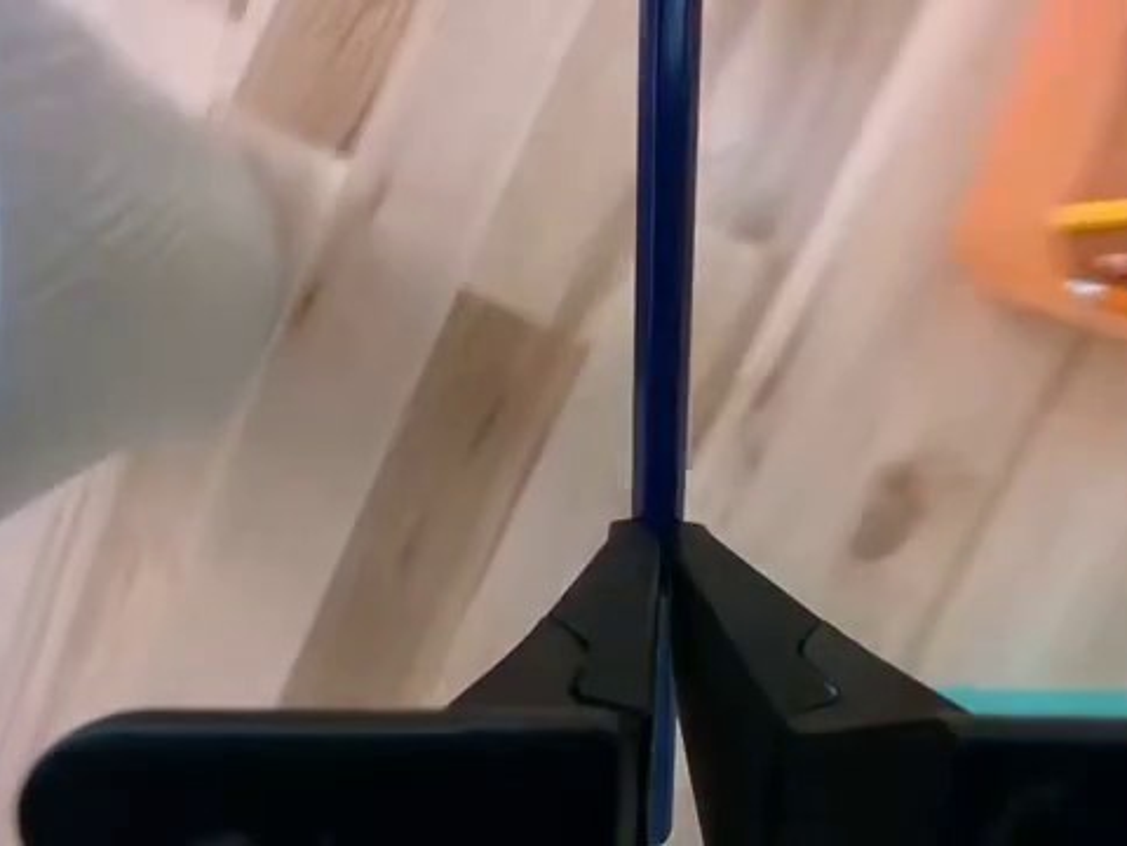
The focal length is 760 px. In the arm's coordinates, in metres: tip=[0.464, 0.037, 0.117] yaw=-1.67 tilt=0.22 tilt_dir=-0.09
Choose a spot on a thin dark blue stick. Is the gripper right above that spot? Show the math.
Thin dark blue stick: at (675, 309)
Spot straight below the gripper: (639, 439)
Offset right in the picture ≈ 0.000 m
Offset up in the picture ≈ 0.035 m
Picture right, in the arm's axes = (cos(yaw), sin(yaw)) = (cos(-1.67), sin(-1.67)) = (-0.099, -0.995)
Picture up, in the arm's axes = (-sin(yaw), cos(yaw)) = (0.995, -0.099)
Move = offset right × picture right + offset up × picture up = 0.000 × (-0.099, -0.995) + 0.035 × (0.995, -0.099) = (0.035, -0.003) m
Goal = tip + move = (0.464, 0.037) + (0.035, -0.003) = (0.499, 0.034) m
Distance to move = √(0.035² + (-0.003)²) = 0.035 m
Lined up (within 0.02 m)? 0.035 ≥ 0.02, so no
